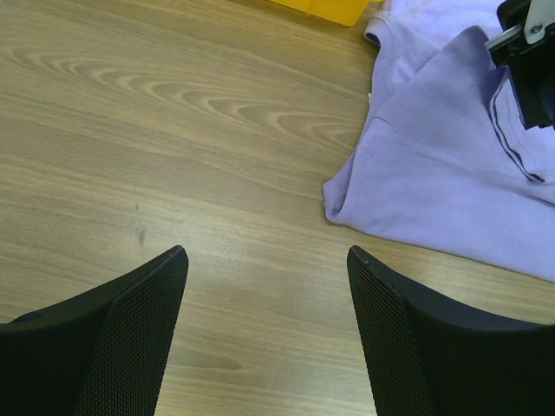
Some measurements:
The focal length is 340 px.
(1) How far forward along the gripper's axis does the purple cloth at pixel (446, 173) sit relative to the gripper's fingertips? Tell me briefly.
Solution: It's 15.4 cm.
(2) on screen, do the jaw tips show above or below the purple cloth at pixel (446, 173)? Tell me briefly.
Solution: In the image, the jaw tips are below the purple cloth at pixel (446, 173).
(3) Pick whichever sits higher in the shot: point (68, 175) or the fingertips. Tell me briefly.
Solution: Point (68, 175) is higher in the shot.
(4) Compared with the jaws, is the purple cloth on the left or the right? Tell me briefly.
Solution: Right!
